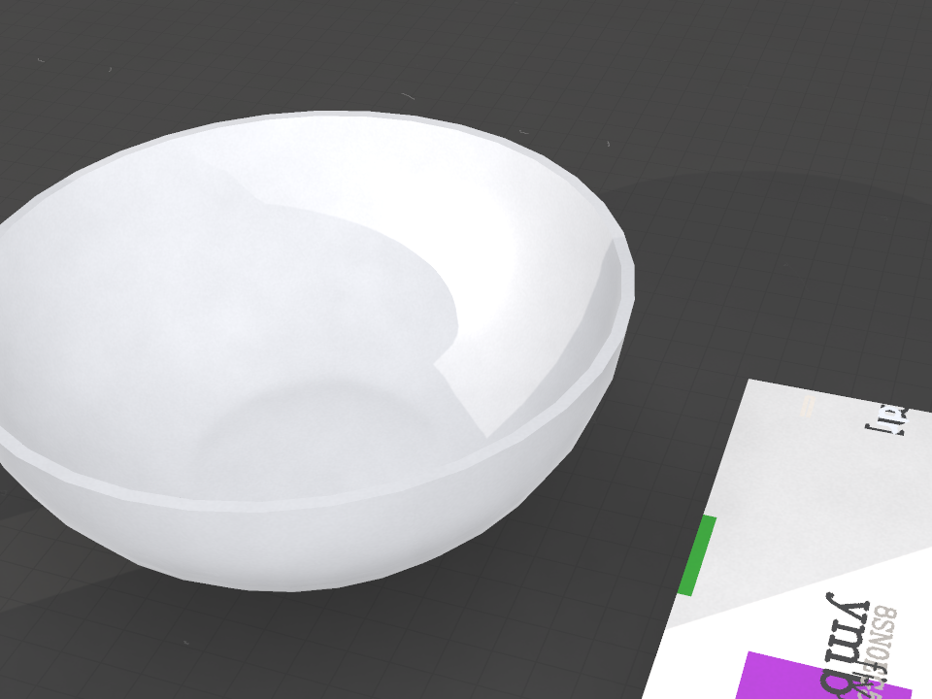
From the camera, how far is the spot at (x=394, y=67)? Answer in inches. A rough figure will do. 22
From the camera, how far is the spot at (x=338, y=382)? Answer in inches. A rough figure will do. 16
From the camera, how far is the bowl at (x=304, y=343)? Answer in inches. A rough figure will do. 17
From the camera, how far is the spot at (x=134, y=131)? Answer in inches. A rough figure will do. 21
